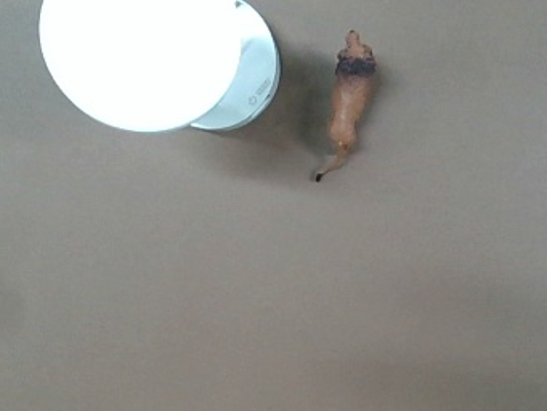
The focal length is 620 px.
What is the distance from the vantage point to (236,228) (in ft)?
2.011

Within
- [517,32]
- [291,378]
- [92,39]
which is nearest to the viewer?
[92,39]

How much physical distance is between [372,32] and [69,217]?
0.341 meters

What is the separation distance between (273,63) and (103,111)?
0.726 ft

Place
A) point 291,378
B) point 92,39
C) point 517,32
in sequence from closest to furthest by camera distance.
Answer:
1. point 92,39
2. point 517,32
3. point 291,378

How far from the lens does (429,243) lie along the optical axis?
0.595m

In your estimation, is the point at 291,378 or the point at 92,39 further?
the point at 291,378

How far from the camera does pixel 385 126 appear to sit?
593 mm

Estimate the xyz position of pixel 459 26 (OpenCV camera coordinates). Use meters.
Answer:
(0.171, -0.163, 0.580)

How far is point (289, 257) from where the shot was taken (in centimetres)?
61.0

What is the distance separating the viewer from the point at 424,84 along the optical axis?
23.09 inches

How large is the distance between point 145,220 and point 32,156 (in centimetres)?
12.5

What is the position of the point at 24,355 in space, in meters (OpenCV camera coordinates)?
(-0.258, 0.156, 0.644)

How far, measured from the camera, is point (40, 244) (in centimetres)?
63.3

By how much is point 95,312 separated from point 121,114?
31.5 centimetres

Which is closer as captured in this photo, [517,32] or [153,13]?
[153,13]

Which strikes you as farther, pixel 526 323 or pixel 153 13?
pixel 526 323

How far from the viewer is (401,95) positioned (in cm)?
58.9

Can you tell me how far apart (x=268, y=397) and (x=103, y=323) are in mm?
184

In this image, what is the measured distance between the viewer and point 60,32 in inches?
14.86

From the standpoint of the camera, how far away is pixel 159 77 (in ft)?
1.257

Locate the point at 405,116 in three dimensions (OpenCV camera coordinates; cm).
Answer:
(12.4, -8.2, 59.0)

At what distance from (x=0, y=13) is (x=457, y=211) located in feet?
1.542
